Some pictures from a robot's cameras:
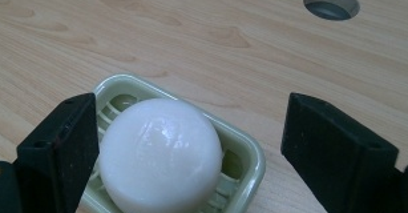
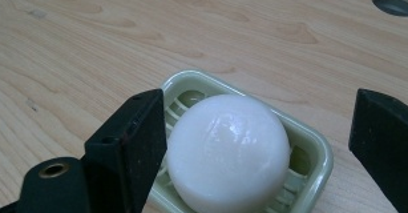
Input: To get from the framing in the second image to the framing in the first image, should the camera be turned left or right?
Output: right
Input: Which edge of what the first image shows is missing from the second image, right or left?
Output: right
